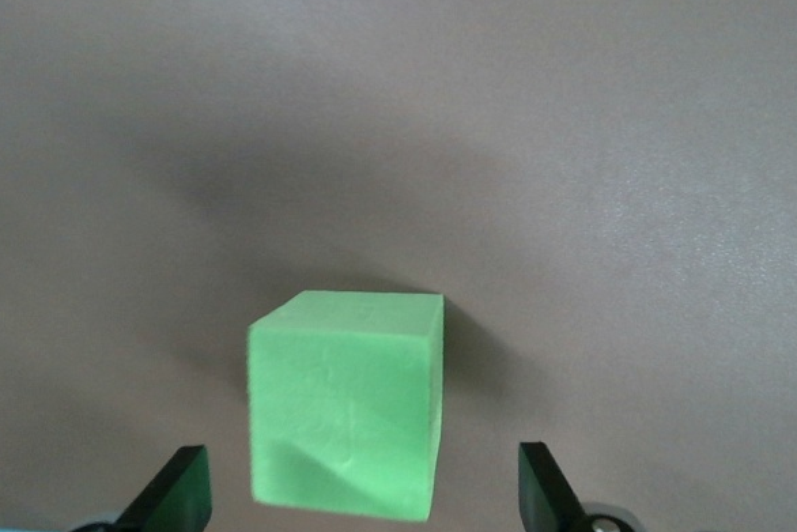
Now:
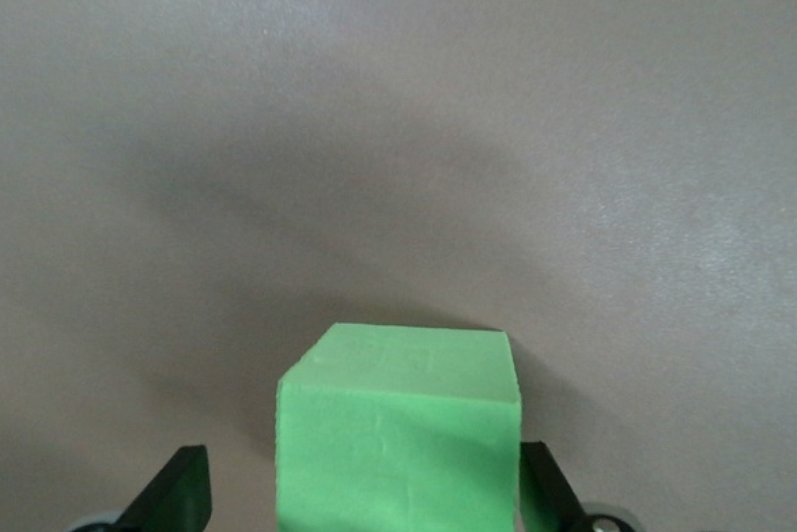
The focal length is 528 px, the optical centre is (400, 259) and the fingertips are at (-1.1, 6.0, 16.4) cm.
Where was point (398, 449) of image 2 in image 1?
[341, 374]
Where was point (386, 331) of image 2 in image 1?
[344, 295]
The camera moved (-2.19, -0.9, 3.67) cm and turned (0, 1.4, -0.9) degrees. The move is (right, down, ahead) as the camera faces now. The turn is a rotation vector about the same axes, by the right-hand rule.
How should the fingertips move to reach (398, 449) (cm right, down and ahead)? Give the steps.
Same point in image 1: (341, 374)
Lens distortion: small
Corrected for the turn = (341, 374) rotated by (0, -1.4, 0.9) degrees = (326, 373)
Shift in y = 373 - 449 = -76 px
Pixels from centre = 373 - 259 = 114 px
Depth = (focal length * move down - pixels from centre * move ahead) / shift = (528 * (-0.9) - 114 * 3.67) / (-76) = (-475.2 - 418.38) / (-76) = -893.58 / (-76) = 11.8 cm
Right of the camera = (x - centre x) * depth / focal length = (398 - 400) * 11.8 / 528 = 0.0 cm
Down from the camera = (y - centre y) * depth / focal length = (449 - 259) * 11.8 / 528 = 4.2 cm
Offset = (right, down, depth) - fingertips = (0.0, 4.2, 11.8) - (-1.1, 6.0, 16.4) = (1.1, -1.8, -4.6) cm
Between the fingers? no
